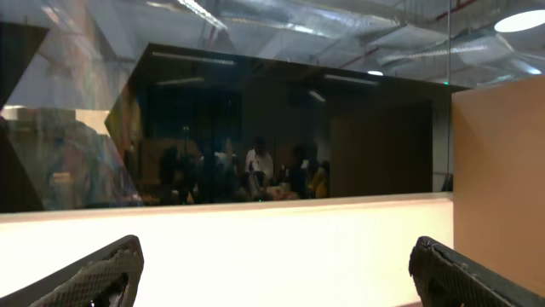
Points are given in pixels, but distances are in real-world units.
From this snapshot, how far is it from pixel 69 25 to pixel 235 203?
60.4cm

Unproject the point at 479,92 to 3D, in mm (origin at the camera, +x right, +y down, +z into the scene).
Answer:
(720, -215, 959)

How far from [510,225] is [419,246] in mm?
1064

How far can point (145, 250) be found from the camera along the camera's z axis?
2.196ft

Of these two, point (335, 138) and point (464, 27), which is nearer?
point (335, 138)

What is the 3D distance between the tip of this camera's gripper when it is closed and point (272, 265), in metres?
0.745

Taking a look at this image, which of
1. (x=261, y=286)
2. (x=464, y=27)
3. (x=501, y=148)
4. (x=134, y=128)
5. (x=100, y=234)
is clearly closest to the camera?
(x=100, y=234)

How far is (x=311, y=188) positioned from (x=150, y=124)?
0.506 m

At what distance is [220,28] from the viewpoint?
79.7 cm

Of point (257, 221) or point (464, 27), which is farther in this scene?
point (464, 27)

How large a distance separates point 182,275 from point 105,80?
20.64 inches

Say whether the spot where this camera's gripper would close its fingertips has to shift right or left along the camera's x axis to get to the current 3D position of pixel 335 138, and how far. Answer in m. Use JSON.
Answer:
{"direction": "right", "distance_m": 0.203}

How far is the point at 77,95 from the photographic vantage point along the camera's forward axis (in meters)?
0.659

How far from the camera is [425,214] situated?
38.69 inches

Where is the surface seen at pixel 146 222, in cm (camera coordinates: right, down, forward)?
(-31.3, 16.6, 67.2)

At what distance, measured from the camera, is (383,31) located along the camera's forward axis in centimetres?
101.9

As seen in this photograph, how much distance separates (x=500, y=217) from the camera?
2.916 ft

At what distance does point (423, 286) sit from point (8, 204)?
0.834 metres

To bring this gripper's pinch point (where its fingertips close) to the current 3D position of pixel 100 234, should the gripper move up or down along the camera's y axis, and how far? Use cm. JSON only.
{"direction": "down", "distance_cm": 15.2}

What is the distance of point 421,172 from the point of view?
1.045 m

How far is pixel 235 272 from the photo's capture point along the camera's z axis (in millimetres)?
746

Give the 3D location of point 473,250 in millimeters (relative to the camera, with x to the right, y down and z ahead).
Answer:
(696, 337, 959)

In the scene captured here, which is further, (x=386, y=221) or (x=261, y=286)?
(x=386, y=221)

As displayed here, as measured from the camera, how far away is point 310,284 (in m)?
0.825

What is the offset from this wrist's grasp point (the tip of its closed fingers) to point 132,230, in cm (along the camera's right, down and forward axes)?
(-34.0, 15.0, 56.6)

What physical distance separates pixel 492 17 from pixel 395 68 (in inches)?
22.97

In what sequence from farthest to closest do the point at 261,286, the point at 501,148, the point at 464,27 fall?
the point at 464,27, the point at 501,148, the point at 261,286
